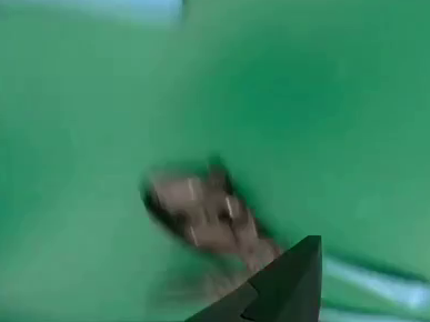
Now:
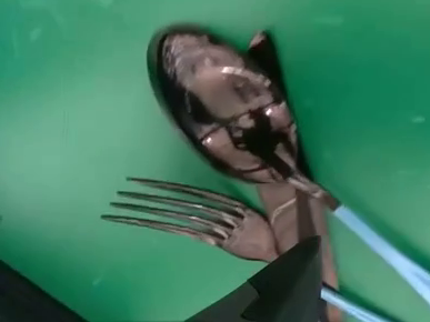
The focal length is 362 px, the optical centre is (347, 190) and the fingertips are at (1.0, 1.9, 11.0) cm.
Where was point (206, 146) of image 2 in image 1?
[193, 239]
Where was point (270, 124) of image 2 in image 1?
[230, 216]
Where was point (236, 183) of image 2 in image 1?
[223, 259]
